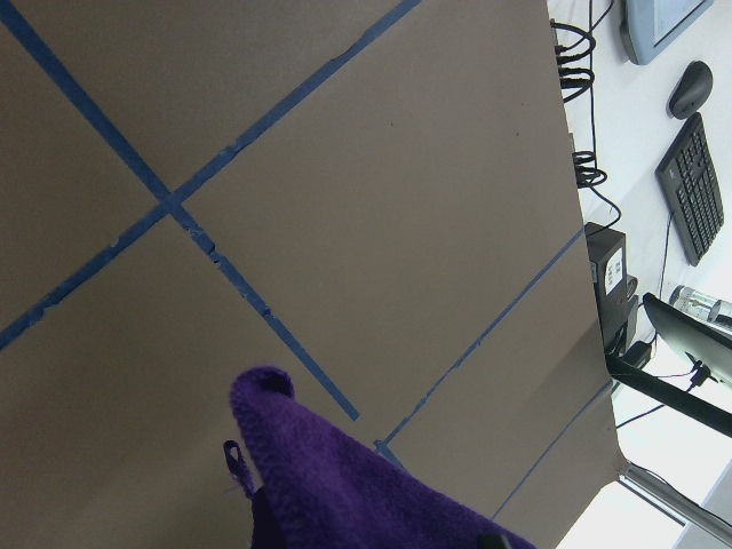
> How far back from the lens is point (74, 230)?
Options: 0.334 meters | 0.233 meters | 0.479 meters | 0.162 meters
0.334 meters
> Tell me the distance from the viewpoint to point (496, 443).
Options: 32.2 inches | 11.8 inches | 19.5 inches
32.2 inches
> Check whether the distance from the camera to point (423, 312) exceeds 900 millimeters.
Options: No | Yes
No
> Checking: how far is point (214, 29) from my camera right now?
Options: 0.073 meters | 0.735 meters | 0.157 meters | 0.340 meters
0.340 meters
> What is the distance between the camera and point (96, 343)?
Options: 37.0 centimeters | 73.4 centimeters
37.0 centimeters
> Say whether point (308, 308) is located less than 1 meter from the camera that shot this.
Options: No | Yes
Yes
